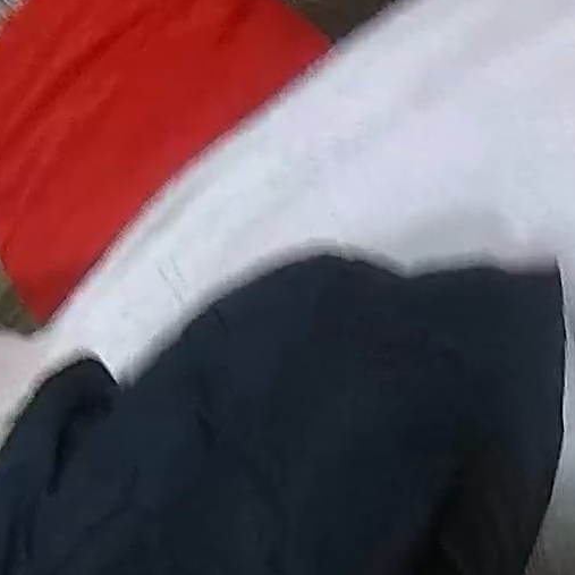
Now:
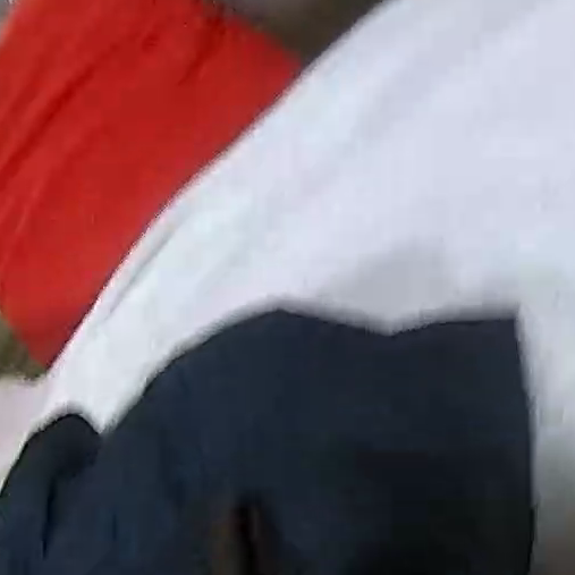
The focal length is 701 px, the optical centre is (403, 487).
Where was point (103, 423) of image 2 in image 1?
[119, 368]
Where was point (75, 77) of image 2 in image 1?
[103, 34]
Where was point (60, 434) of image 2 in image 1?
[72, 379]
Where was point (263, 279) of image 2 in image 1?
[301, 233]
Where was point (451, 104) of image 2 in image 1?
[501, 84]
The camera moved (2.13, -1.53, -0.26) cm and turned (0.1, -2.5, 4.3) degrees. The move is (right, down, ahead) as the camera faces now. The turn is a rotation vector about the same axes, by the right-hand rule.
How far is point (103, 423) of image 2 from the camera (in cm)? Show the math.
In image 1: (119, 368)
Lens distortion: too large to triangulate
Depth by eye ≈ 39.9 cm
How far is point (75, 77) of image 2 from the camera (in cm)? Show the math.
In image 1: (103, 34)
Lens distortion: too large to triangulate
Depth by eye ≈ 53.9 cm
